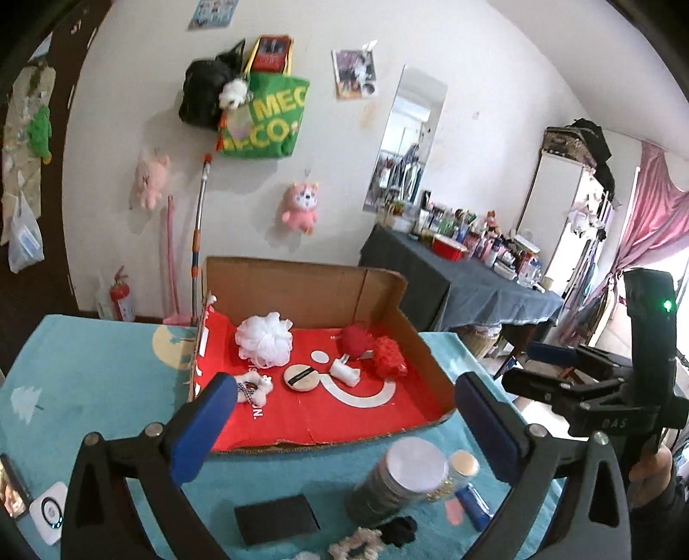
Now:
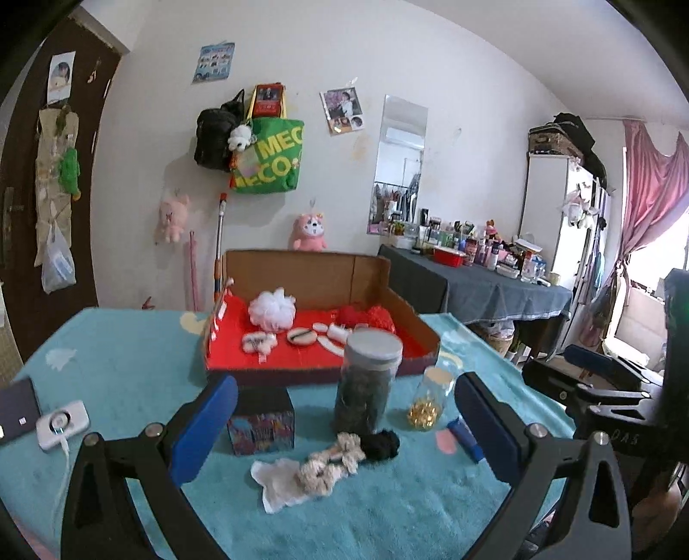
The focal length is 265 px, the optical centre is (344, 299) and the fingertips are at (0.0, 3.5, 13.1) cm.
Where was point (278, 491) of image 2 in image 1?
out of view
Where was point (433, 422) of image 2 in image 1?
[445, 495]
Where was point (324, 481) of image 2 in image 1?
out of view
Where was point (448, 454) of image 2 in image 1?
[455, 525]
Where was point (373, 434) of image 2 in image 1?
[391, 521]
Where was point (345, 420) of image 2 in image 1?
[366, 515]
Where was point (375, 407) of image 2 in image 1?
[401, 509]
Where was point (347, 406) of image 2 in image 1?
[372, 508]
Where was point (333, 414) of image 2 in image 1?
[347, 496]
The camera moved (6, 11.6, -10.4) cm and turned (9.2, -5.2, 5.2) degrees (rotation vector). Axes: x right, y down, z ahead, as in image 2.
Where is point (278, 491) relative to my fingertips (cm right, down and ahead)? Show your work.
Match in image 1: out of view, so can't triangulate
Depth by eye ≈ 19.0 cm
Right of the camera ≈ -6.1 cm
Down from the camera ≈ 17.7 cm
Offset = (right, down, depth) − fingertips = (-6.1, 17.7, 19.0) − (0.0, 3.5, 13.1) = (-6.1, 14.2, 5.9) cm
Would closing now pinch that exact spot? no
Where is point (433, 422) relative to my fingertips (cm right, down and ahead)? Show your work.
Match in image 1: (445, 495)
Lens distortion: too large to triangulate
Depth by eye ≈ 30.0 cm
Right of the camera ≈ 11.4 cm
Down from the camera ≈ 15.9 cm
Offset = (right, down, depth) − fingertips = (11.4, 15.9, 30.0) − (0.0, 3.5, 13.1) = (11.4, 12.4, 16.9) cm
Would closing now pinch that exact spot? no
